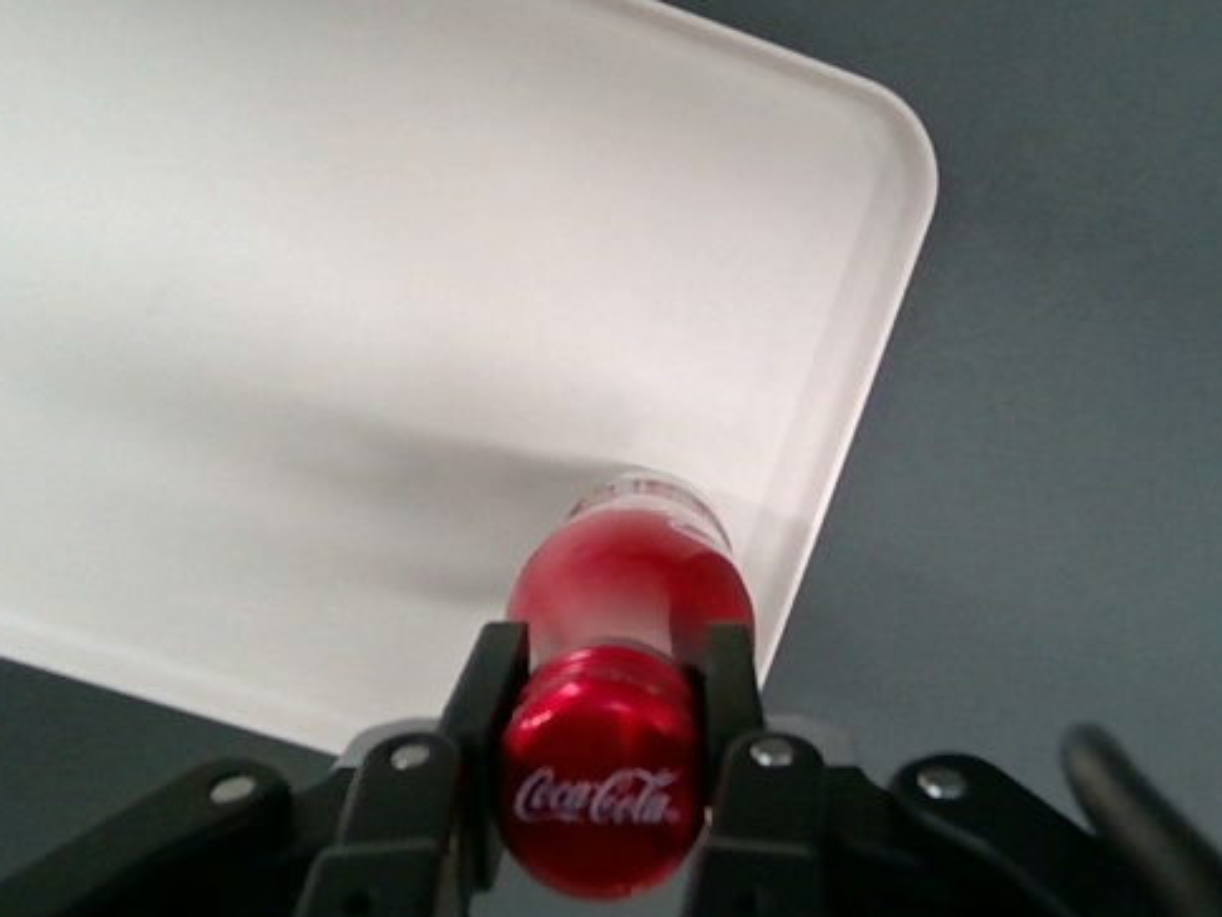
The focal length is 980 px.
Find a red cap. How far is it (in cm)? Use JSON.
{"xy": [604, 738], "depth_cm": 12.2}
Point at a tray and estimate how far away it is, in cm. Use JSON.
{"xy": [301, 228], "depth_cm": 31.0}
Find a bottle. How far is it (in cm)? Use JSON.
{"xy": [619, 594], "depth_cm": 16.3}
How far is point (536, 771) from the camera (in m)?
0.122
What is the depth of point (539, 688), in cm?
12.8
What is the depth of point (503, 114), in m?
0.313
